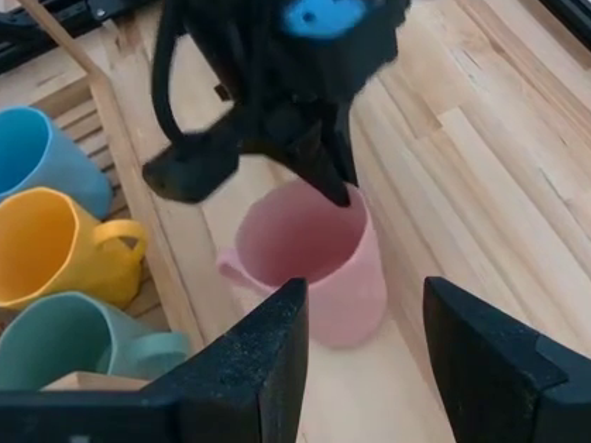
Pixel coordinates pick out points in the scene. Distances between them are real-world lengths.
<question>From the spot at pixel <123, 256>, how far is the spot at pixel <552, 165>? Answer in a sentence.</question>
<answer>The distance from the spot at pixel <123, 256> to the spot at pixel <552, 165> is 35.7 cm.</answer>
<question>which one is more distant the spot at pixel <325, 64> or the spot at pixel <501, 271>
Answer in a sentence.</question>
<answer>Of the two, the spot at pixel <325, 64> and the spot at pixel <501, 271>, the farther is the spot at pixel <501, 271>.</answer>
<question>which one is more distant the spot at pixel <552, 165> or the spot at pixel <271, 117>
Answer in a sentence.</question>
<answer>Looking at the spot at pixel <552, 165> and the spot at pixel <271, 117>, the one further back is the spot at pixel <552, 165>.</answer>
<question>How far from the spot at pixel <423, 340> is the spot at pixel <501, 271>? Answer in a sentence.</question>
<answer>The Euclidean distance from the spot at pixel <501, 271> to the spot at pixel <423, 340> measures 8.1 cm.</answer>
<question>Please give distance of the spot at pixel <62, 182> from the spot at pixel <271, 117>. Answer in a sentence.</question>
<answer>The 3D distance between the spot at pixel <62, 182> and the spot at pixel <271, 117> comes to 23.7 cm.</answer>
